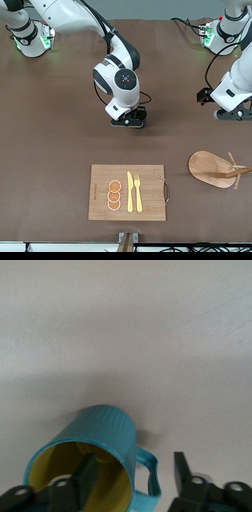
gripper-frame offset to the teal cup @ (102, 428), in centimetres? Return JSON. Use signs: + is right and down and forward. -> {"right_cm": -2.9, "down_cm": -2.2, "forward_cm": 1.6}
